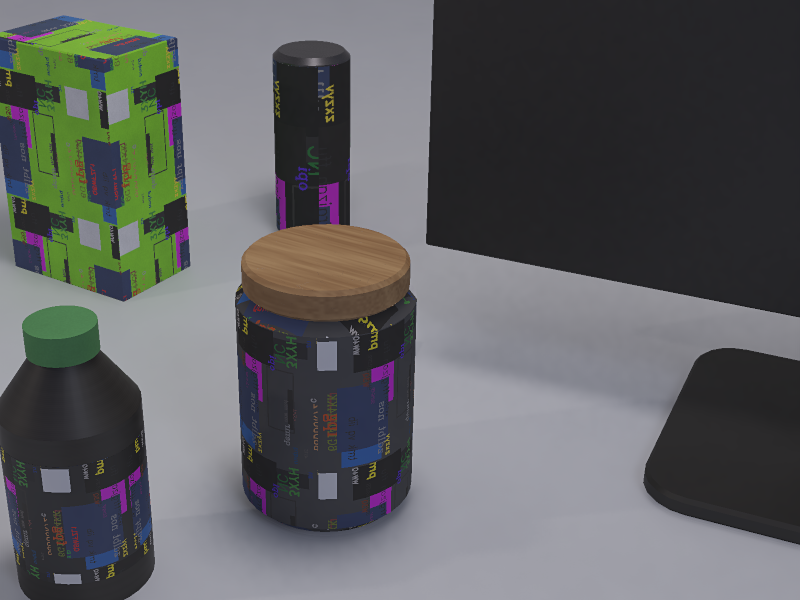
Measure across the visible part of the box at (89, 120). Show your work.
True size ≈ 17.7 cm
Endpoints: (84, 19), (100, 293)
Size in the image = √((100 - 84)² + (293 - 19)²) = 274 px
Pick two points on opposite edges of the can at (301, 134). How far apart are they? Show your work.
True size ≈ 5.2 cm
Endpoints: (274, 135), (349, 134)
Size in the image = √((349 - 274)² + (135 - 134)²) = 75 px
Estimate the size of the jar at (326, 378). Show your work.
True size ≈ 14.4 cm
Endpoints: (326, 224), (326, 531)
Size in the image = 531 - 224 = 307 px
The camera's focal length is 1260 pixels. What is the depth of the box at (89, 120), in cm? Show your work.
Distance = focal length × true size / size in the image = 1260 × 17.7 / 274 = 81.4 cm
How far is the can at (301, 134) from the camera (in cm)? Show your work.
Distance = focal length × true size / size in the image = 1260 × 5.2 / 75 = 87.4 cm
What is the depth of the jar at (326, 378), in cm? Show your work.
Distance = focal length × true size / size in the image = 1260 × 14.4 / 307 = 59.1 cm
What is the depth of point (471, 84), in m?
0.66
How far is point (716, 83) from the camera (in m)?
0.60
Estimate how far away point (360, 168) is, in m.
1.04
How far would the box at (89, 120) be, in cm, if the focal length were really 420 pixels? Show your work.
Distance = focal length × true size / size in the image = 420 × 17.7 / 274 = 27.1 cm
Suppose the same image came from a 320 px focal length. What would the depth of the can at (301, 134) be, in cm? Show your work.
Distance = focal length × true size / size in the image = 320 × 5.2 / 75 = 22.2 cm
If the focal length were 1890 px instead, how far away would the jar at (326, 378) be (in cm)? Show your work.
Distance = focal length × true size / size in the image = 1890 × 14.4 / 307 = 88.7 cm
